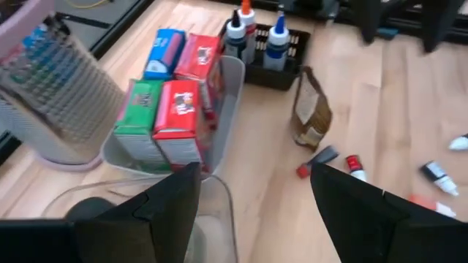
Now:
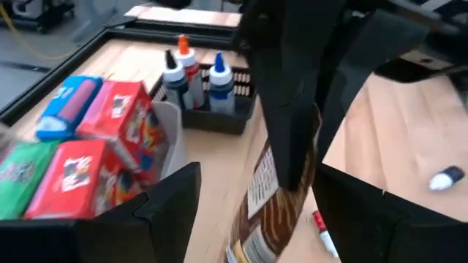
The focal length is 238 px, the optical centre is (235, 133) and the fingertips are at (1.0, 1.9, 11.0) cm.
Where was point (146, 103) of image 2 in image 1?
[218, 55]
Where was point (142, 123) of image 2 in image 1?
[216, 71]
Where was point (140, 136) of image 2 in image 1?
[214, 83]
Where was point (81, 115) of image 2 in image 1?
[175, 61]
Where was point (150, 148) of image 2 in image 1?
[217, 94]
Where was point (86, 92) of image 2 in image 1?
[176, 42]
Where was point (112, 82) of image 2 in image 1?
[196, 35]
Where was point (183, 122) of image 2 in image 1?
[245, 75]
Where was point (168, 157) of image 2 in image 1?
[226, 104]
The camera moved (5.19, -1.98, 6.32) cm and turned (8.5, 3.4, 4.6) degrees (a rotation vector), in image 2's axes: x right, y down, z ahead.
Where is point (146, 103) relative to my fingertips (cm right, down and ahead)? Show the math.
Match in image 1: (218, 55)
Lens distortion: small
With the camera's turn undone = (218, 55) rotated by (-8.5, -3.4, -4.6) degrees = (200, 94)
Shift in x = 200 − 146 = 54 px
Pixels from centre = 200 − 235 = -35 px
Depth = (focal length × move right − pixels from centre × move ahead) ÷ shift = (238 × 5.19 − (-35) × 6.32) ÷ 54 = (1235.22 − (-221.2)) ÷ 54 = 1456.42 ÷ 54 = 27.0 cm
Right of the camera = (x − centre x) × depth ÷ focal length = (146 − 235) × 27.0 ÷ 238 = -10.1 cm
Down from the camera = (y − centre y) × depth ÷ focal length = (103 − 133) × 27.0 ÷ 238 = -3.4 cm
Offset = (right, down, depth) − fingertips = (-10.1, -3.4, 27.0) − (1.0, 1.9, 11.0) = (-11.1, -5.3, 16.0) cm
Between the fingers? no
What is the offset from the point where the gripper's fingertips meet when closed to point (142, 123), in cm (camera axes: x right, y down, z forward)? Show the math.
Match in image 1: (216, 71)
Lens distortion: small
With the camera's turn undone = (216, 71) rotated by (-8.5, -3.4, -4.6) degrees = (199, 109)
Shift in x = 199 − 142 = 57 px
Pixels from centre = 199 − 235 = -36 px
Depth = (focal length × move right − pixels from centre × move ahead) ÷ shift = (238 × 5.19 − (-36) × 6.32) ÷ 57 = (1235.22 − (-227.52)) ÷ 57 = 1462.74 ÷ 57 = 25.7 cm
Right of the camera = (x − centre x) × depth ÷ focal length = (142 − 235) × 25.7 ÷ 238 = -10.0 cm
Down from the camera = (y − centre y) × depth ÷ focal length = (123 − 133) × 25.7 ÷ 238 = -1.1 cm
Offset = (right, down, depth) − fingertips = (-10.0, -1.1, 25.7) − (1.0, 1.9, 11.0) = (-11.0, -3.0, 14.7) cm
Between the fingers? no
